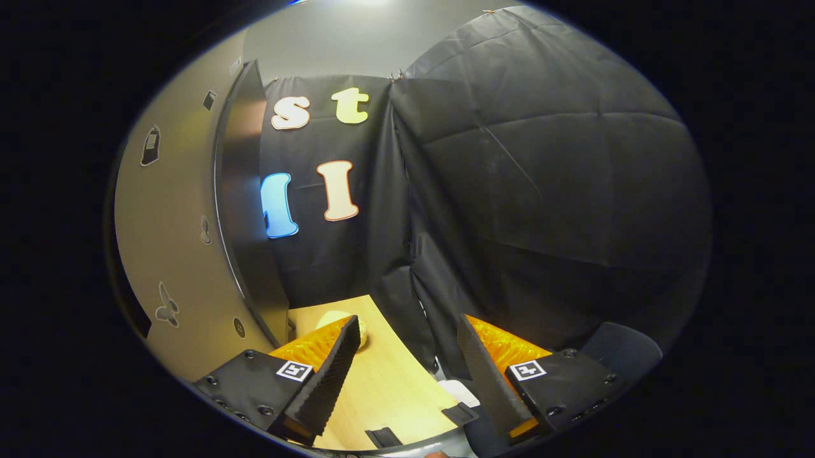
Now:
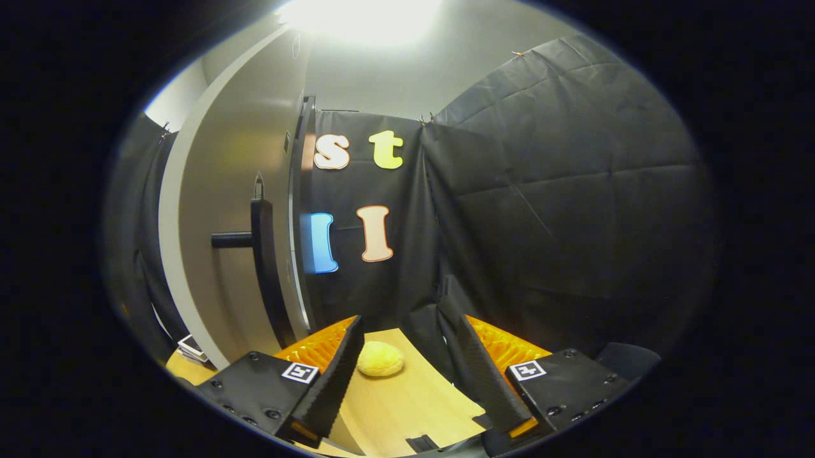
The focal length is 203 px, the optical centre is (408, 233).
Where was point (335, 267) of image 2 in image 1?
[295, 229]
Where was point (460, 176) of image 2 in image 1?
[427, 123]
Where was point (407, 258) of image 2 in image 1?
[376, 216]
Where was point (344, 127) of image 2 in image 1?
[305, 89]
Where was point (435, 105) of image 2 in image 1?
[404, 63]
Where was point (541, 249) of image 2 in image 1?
[520, 198]
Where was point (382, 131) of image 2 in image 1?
[347, 88]
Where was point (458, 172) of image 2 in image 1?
[425, 120]
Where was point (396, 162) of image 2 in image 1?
[361, 117]
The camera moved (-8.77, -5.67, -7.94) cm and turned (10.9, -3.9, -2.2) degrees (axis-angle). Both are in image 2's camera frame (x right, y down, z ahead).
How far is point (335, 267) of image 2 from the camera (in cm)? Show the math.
In image 1: (295, 229)
Lens distortion: too large to triangulate
Estimated depth ≈ 82.5 cm
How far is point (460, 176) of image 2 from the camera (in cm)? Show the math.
In image 1: (427, 123)
Lens distortion: too large to triangulate
Estimated depth ≈ 85.0 cm
